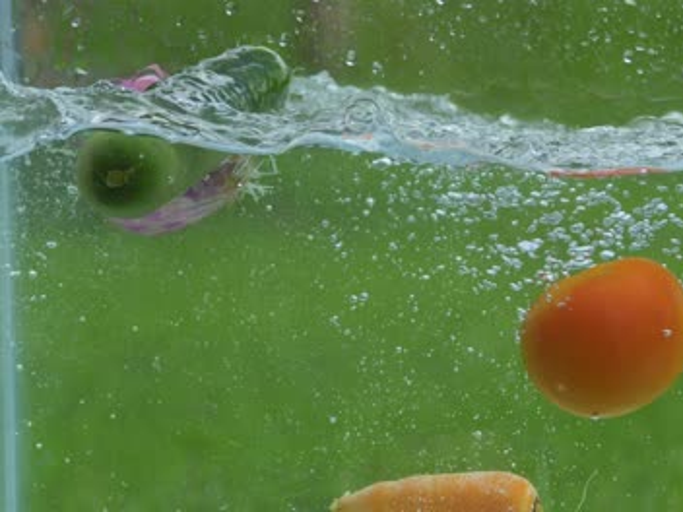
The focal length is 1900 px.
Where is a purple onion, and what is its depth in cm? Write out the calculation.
Location: (195, 194)
Edges: (150, 64), (196, 222)
Span in the image = sqrt((196 - 150)^2 + (222 - 64)^2) = 165 px
Actual span: about 6.8 cm
Distance = focal length * actual span / span in the image = 1900 * 6.8 / 165 = 78.3 cm
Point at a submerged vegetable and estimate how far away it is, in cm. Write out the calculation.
Location: (173, 167)
Edges: (105, 214), (274, 53)
Span in the image = sqrt((274 - 105)^2 + (214 - 53)^2) = 233 px
Actual span: about 9.6 cm
Distance = focal length * actual span / span in the image = 1900 * 9.6 / 233 = 78.3 cm
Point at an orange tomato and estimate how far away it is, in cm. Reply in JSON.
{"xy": [608, 338], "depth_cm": 73.8}
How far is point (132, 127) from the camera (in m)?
0.772
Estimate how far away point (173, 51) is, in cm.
88.2
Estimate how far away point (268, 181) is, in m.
0.774
